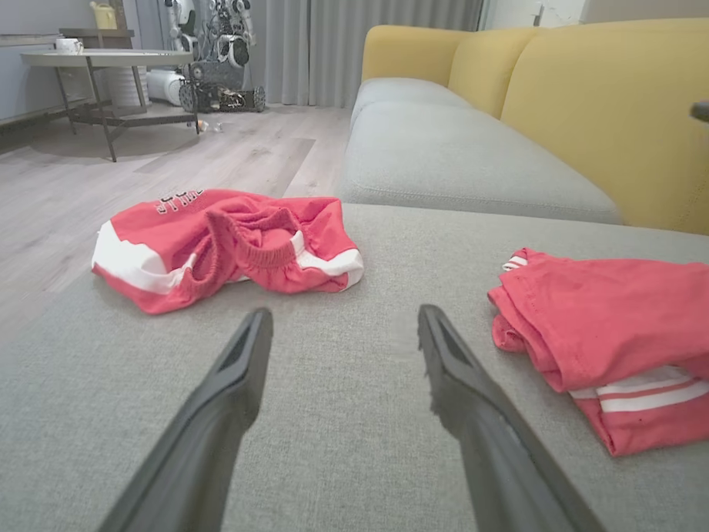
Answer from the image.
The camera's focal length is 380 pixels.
camera-to-garment at column 651, row 331 distance: 242 mm
distance from camera to the surface at column 583, row 306: 272 mm
the surface at column 611, row 376 vs the surface at column 516, row 290 closest: the surface at column 611, row 376
the surface at column 433, row 39 or the surface at column 647, row 91 farther away: the surface at column 433, row 39
depth to the surface at column 232, row 61: 3087 mm
